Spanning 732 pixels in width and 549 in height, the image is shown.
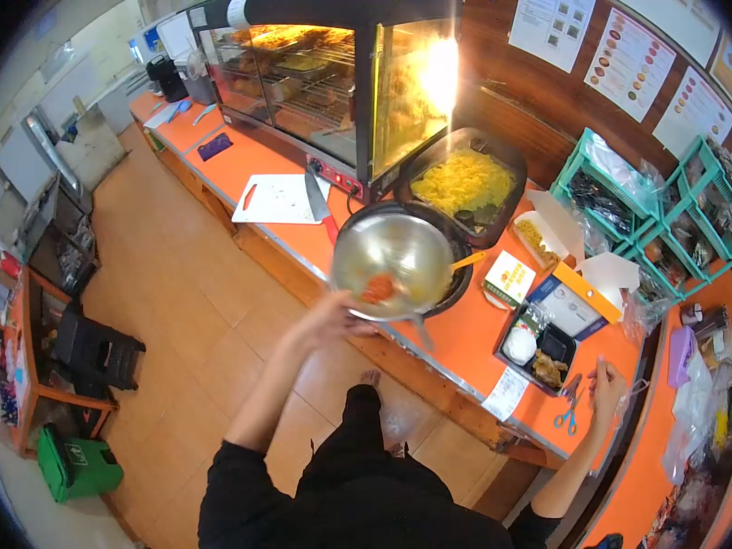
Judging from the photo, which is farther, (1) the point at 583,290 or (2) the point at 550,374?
(2) the point at 550,374

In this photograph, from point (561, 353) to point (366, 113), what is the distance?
78.4 centimetres

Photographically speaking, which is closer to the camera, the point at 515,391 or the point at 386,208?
the point at 515,391

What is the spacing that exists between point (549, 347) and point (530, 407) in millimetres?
187

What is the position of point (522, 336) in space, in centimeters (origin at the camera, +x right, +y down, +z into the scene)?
(38.1, 15.0, 60.0)

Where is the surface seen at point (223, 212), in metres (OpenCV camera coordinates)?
(-0.746, -0.331, 1.318)

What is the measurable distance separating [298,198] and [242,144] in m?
0.47

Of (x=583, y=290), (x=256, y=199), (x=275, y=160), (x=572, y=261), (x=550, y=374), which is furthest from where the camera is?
(x=275, y=160)

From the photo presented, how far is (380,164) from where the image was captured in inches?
27.59

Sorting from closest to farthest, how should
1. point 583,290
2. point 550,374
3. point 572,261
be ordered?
point 583,290 → point 550,374 → point 572,261

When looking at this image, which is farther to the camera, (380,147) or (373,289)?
(380,147)

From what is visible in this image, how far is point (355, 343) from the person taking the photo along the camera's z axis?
1294 mm

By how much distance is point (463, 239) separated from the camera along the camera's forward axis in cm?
71.7

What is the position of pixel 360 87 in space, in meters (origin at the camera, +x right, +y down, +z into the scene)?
(-0.015, -0.376, 0.474)

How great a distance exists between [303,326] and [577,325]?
2.172 ft

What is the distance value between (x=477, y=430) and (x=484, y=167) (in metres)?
1.12

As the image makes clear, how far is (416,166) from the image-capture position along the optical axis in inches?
30.85

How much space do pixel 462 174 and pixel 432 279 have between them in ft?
1.75

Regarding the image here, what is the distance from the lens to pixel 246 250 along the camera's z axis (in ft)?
4.99

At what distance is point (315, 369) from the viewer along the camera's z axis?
1.33 meters

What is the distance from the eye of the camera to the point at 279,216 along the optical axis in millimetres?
804

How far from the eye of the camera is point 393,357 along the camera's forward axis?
49.46 inches

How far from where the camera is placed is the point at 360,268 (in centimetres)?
50.2
